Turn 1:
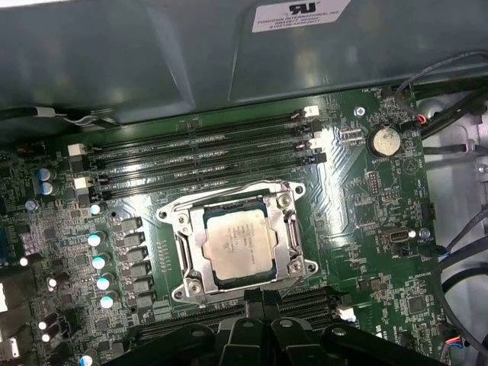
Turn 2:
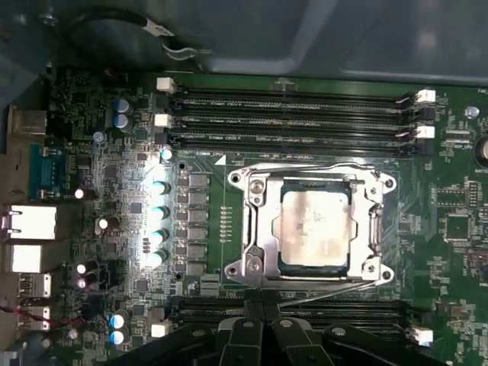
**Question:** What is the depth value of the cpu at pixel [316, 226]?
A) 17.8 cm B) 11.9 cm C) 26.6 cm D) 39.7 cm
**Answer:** A

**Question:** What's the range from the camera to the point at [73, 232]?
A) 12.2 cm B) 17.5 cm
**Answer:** B

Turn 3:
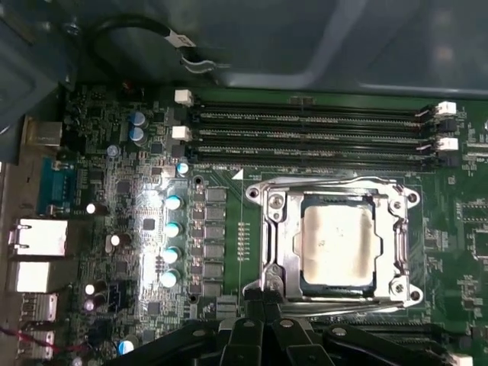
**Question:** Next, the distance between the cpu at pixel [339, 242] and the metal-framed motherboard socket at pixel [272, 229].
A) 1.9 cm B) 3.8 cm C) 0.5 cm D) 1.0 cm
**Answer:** B

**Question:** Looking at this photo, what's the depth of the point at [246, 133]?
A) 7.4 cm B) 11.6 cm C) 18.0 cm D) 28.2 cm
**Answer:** C

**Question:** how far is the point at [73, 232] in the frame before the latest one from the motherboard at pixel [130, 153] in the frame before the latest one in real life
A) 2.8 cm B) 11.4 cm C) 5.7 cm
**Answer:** C

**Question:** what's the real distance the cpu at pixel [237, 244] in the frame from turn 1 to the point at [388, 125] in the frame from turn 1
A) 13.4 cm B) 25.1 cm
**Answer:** A

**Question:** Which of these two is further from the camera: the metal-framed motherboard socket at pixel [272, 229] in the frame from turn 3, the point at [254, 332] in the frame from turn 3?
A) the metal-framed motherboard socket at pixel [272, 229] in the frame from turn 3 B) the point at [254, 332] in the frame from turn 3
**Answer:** A

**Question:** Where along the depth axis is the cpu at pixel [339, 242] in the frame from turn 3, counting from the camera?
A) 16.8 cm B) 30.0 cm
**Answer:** A

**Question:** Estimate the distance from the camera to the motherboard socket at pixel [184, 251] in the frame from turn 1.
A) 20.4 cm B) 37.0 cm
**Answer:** A

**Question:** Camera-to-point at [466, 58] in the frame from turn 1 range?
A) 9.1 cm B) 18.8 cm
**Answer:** B

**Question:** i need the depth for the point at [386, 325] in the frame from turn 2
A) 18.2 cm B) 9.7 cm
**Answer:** A

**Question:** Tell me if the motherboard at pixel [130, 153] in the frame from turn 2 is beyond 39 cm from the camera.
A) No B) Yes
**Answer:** A

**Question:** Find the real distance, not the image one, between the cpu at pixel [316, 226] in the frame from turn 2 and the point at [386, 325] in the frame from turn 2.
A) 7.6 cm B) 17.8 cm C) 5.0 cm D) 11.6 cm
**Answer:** A

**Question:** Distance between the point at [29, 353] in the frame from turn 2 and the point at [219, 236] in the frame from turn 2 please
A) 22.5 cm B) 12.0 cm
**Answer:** B

